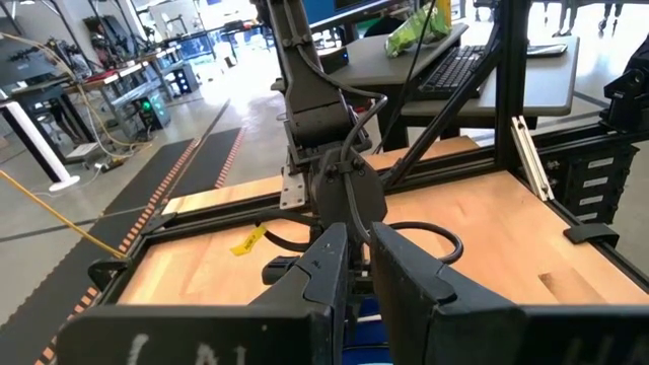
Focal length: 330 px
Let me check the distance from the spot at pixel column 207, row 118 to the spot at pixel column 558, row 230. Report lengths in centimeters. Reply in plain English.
The direct distance between the spot at pixel column 207, row 118 and the spot at pixel column 558, row 230 works out to 447.2 centimeters.
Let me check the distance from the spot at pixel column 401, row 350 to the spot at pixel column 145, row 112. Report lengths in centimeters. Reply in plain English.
The direct distance between the spot at pixel column 401, row 350 and the spot at pixel column 145, row 112 works out to 503.3 centimeters.
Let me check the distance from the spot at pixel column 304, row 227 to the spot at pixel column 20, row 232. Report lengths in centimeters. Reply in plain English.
The direct distance between the spot at pixel column 304, row 227 and the spot at pixel column 20, row 232 works out to 328.1 centimeters.
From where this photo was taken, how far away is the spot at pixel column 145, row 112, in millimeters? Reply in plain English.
The camera is separated from the spot at pixel column 145, row 112 by 4355 millimeters.
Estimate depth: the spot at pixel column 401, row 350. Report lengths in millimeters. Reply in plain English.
From the lens, the spot at pixel column 401, row 350 is about 77 millimeters away.
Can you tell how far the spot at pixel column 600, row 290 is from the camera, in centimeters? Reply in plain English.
Seen from the camera, the spot at pixel column 600, row 290 lies at a depth of 37.5 centimeters.
